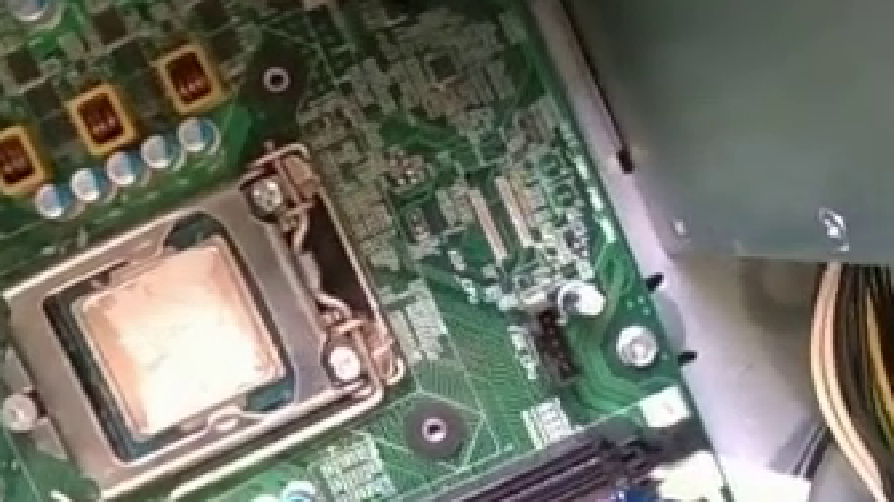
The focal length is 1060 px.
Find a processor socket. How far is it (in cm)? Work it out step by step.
Location: (212, 340)
Opposite edges: (46, 418), (359, 262)
Span in the image = sqrt((359 - 46)^2 + (418 - 262)^2) = 350 px
Actual span: about 6.8 cm
Distance = focal length * actual span / span in the image = 1060 * 6.8 / 350 = 20.6 cm
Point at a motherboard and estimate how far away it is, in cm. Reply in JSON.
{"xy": [68, 233], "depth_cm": 20.4}
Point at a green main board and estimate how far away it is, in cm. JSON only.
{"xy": [420, 94], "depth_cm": 20.3}
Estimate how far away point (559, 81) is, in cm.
20.5
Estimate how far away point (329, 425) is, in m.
0.206
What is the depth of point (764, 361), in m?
0.220
